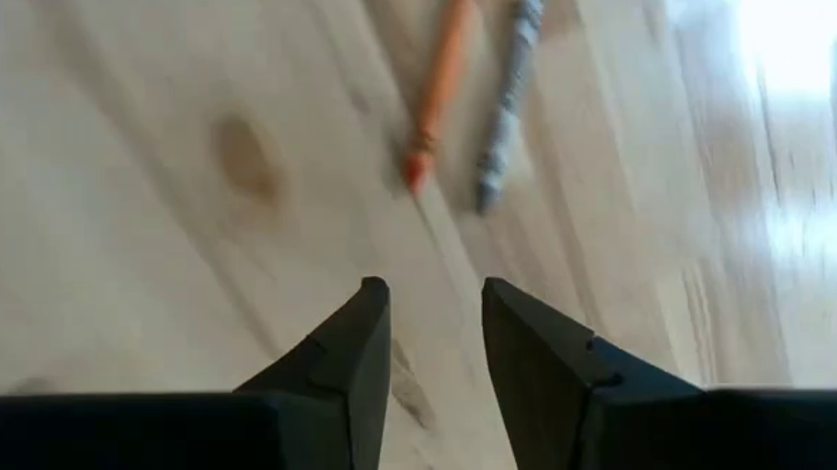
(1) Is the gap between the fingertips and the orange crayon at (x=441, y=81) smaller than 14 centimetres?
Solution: yes
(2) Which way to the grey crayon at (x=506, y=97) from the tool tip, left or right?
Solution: right
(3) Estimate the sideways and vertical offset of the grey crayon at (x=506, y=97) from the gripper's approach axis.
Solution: 3.4 centimetres to the right / 3.5 centimetres up
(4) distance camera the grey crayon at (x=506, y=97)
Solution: approx. 19.3 centimetres
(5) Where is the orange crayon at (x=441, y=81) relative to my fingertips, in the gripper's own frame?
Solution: 0.6 centimetres to the right / 4.2 centimetres up / 9.4 centimetres forward
